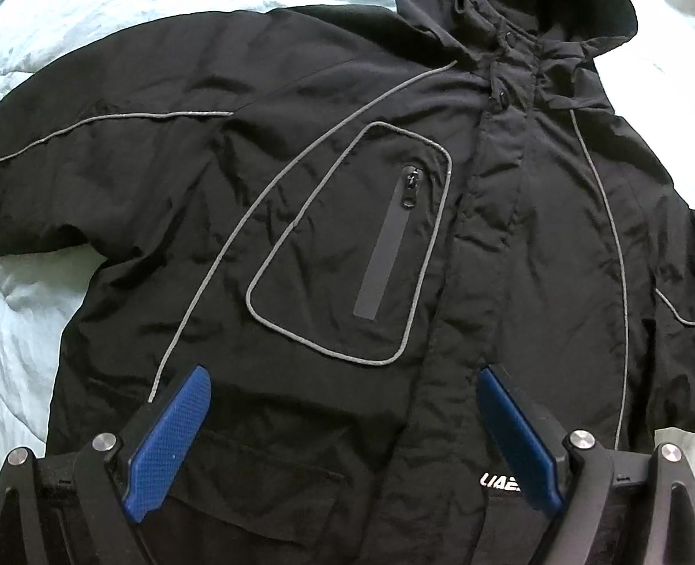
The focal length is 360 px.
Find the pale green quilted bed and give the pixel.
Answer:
[2,323]

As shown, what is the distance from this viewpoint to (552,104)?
9.44 inches

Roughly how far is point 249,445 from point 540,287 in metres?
0.222

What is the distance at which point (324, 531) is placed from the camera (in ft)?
0.611

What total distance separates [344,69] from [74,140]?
0.696ft

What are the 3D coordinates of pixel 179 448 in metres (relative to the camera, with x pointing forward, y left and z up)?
(0.087, 0.048, -0.049)

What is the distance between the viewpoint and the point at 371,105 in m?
0.231

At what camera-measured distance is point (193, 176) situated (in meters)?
0.211

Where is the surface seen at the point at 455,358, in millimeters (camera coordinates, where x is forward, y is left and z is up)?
(218, -69, -49)

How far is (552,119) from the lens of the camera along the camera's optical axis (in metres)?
0.241

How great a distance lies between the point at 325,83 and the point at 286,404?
219 mm

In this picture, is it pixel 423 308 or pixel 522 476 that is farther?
pixel 423 308

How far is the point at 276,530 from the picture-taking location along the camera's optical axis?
18.2cm

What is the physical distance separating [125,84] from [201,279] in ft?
0.552

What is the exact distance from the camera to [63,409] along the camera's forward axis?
0.182m

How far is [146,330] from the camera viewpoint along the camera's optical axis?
0.199 m

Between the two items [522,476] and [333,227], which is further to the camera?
[333,227]

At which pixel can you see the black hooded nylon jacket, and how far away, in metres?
(348, 207), 0.228 metres

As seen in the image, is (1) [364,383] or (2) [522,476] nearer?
(2) [522,476]
